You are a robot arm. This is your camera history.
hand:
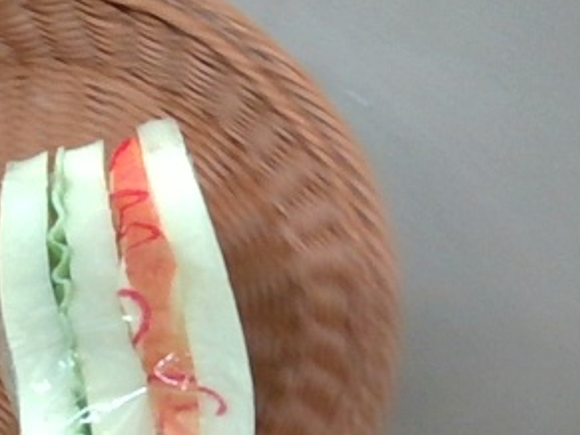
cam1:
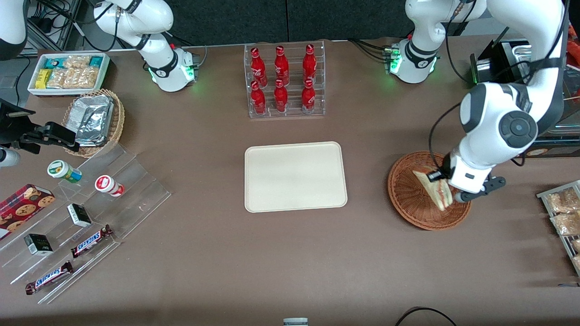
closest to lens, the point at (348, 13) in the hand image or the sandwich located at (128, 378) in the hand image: The sandwich located at (128, 378) in the hand image
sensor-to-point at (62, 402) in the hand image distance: 14.6 centimeters
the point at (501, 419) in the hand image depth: 38.2 centimeters
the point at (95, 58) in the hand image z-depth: 33.4 centimeters
